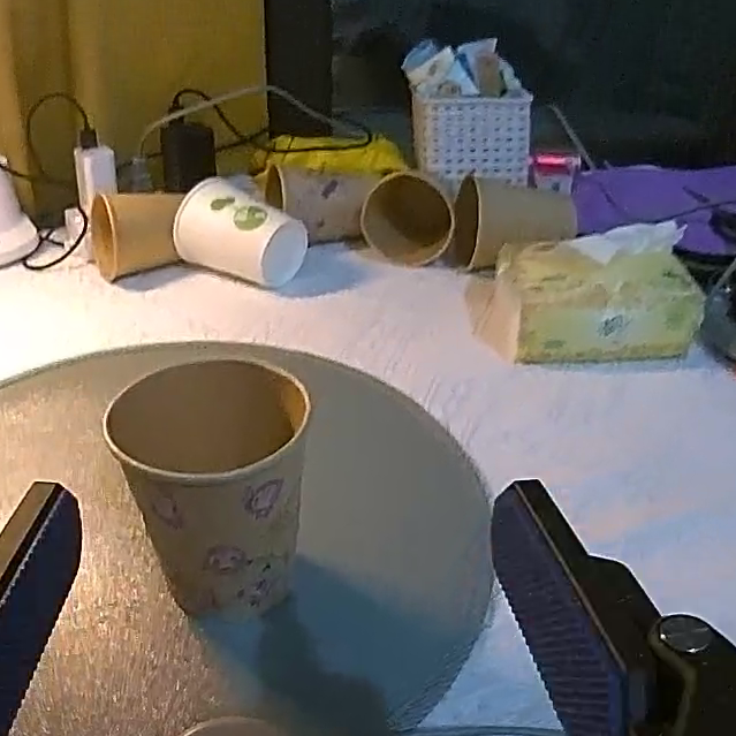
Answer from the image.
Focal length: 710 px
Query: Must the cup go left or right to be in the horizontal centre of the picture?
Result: right
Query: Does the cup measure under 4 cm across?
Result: no
